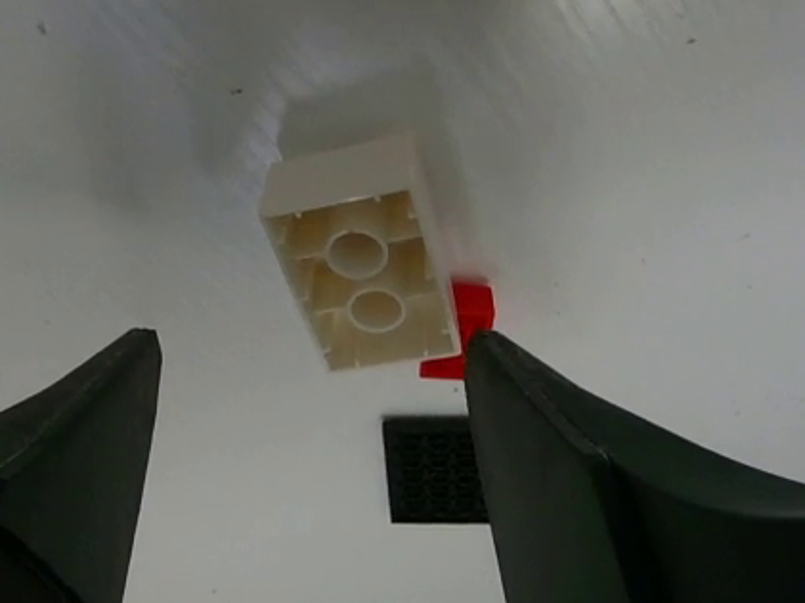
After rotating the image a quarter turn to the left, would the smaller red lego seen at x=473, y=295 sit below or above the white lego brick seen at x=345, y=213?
above

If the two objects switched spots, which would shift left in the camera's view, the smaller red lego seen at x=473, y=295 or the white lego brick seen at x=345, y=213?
the smaller red lego

